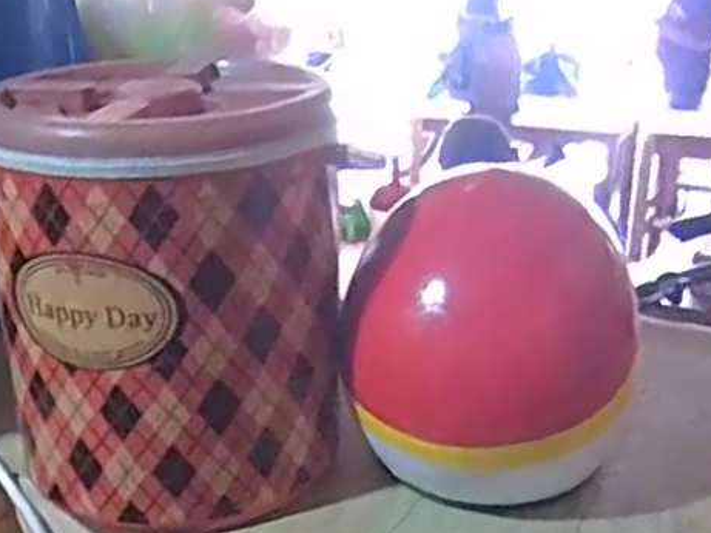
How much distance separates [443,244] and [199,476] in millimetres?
252

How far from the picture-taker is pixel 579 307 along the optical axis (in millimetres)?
762

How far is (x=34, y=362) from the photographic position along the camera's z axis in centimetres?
73.2

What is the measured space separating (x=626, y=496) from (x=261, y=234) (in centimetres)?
40.3

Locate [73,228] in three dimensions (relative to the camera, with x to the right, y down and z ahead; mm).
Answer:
(-190, -26, 669)

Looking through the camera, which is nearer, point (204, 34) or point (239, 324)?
point (239, 324)

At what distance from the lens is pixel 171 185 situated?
65.7 centimetres

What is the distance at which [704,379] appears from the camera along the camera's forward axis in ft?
3.245

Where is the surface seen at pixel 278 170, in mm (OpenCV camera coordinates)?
(-53, -66, 689)

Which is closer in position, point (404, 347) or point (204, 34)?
point (404, 347)

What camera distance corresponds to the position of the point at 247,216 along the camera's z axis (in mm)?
687

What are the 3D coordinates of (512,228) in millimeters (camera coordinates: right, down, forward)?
(115, -28, 753)

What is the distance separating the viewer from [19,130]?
0.696 metres

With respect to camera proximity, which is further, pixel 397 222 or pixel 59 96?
pixel 397 222

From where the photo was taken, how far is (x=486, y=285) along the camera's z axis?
749mm

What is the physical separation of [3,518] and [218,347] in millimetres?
309

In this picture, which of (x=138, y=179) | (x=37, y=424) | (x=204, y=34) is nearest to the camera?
(x=138, y=179)

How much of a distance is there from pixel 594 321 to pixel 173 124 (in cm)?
34.3

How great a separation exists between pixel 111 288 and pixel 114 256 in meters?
0.025

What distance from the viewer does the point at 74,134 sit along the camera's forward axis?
69.3 centimetres

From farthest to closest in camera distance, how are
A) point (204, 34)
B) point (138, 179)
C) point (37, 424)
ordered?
point (204, 34)
point (37, 424)
point (138, 179)

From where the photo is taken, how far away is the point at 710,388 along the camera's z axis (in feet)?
3.218

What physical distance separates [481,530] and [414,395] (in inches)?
4.69
